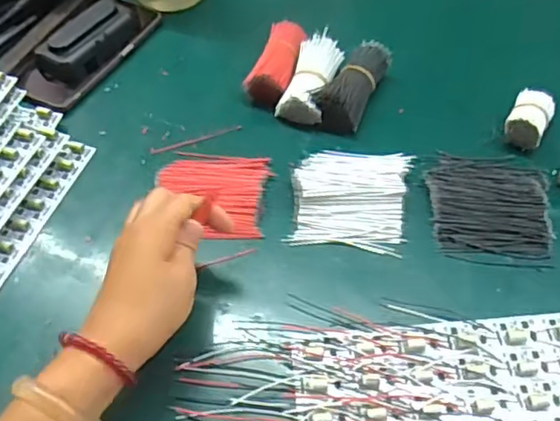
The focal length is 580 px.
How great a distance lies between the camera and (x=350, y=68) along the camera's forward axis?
0.534 metres

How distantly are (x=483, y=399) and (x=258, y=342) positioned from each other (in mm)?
154

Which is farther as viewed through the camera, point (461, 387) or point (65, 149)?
point (65, 149)

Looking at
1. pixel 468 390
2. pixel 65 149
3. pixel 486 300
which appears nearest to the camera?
pixel 468 390

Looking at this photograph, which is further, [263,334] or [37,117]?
[37,117]

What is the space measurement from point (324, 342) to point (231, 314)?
7.0cm

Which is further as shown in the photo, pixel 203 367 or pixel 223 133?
pixel 223 133

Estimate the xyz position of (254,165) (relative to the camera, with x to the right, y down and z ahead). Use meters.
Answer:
(-0.022, -0.039, 0.504)

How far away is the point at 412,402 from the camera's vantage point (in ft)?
1.244

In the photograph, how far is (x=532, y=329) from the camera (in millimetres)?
408

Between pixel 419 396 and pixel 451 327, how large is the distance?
0.058 meters

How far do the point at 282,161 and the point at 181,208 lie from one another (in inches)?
5.87

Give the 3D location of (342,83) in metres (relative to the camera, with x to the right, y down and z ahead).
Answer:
(0.055, -0.111, 0.512)

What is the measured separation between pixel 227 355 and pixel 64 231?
0.578 ft

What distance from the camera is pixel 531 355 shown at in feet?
1.303

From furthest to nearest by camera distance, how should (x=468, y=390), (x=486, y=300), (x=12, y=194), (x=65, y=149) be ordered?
1. (x=65, y=149)
2. (x=12, y=194)
3. (x=486, y=300)
4. (x=468, y=390)

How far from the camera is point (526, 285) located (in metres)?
0.434

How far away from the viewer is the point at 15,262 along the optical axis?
46.1 centimetres

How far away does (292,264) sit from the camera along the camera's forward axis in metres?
0.449

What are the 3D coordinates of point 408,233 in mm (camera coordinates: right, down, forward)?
(101, 18, 461)

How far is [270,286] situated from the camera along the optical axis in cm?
43.6

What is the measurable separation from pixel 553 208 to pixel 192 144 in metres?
0.310

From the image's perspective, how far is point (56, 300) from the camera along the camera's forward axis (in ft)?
1.450
